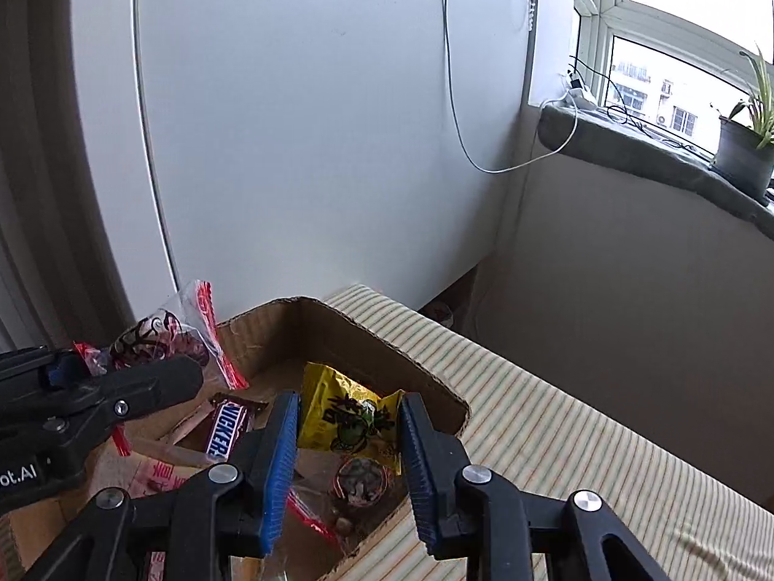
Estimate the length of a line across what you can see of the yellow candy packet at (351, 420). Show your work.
Actual span ≈ 2.2 cm
Opposite edges: (343, 453), (361, 386)
Span in pixels = sqrt((361 - 343)^2 + (453 - 386)^2) = 69 px
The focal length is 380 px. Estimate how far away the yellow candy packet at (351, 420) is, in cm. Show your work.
Depth = focal length * actual span / span in pixels = 380 * 2.2 / 69 = 12.1 cm
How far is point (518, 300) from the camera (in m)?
0.729
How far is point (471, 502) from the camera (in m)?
0.071
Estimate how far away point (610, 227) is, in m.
0.523
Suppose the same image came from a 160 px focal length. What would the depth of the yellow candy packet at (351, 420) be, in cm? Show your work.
Depth = focal length * actual span / span in pixels = 160 * 2.2 / 69 = 5.1 cm
